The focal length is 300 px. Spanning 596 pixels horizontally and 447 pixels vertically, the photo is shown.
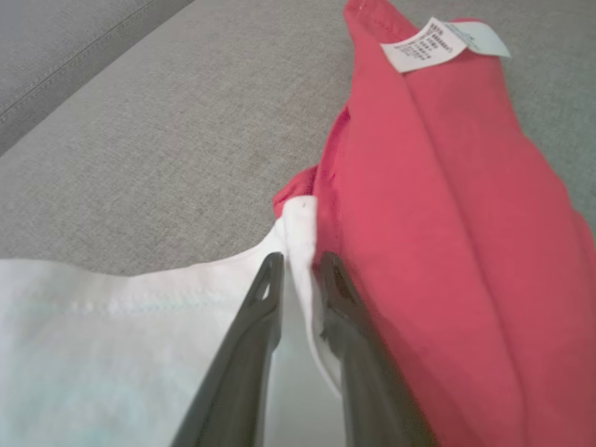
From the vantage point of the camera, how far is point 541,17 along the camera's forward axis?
187mm

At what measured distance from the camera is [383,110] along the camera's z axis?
0.111 metres

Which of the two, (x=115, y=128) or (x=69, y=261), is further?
(x=115, y=128)

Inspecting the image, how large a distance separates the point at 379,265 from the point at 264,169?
77 mm

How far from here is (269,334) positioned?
0.070 metres

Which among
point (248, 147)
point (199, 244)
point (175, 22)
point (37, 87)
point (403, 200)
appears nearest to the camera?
point (403, 200)

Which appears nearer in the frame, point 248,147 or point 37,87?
point 248,147

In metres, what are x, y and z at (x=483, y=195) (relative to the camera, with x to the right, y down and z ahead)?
(0.058, -0.009, 0.093)

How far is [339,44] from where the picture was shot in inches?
7.39

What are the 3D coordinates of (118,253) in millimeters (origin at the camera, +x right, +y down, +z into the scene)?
(-78, 13, 131)

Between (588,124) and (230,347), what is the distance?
191 mm

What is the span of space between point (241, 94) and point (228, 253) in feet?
0.327

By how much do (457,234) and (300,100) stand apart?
4.50 inches

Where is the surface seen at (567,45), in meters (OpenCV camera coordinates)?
(0.159, -0.106, 0.173)

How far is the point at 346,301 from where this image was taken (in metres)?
0.077

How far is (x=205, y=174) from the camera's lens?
0.481 feet

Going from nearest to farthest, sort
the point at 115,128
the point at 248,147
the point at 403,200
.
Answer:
the point at 403,200
the point at 248,147
the point at 115,128

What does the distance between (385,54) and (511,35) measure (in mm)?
113

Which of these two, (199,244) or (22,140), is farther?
(22,140)

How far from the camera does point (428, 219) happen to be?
88 millimetres

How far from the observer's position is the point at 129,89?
20.3 cm

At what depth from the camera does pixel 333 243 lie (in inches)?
4.03

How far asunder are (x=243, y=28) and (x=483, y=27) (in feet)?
0.508
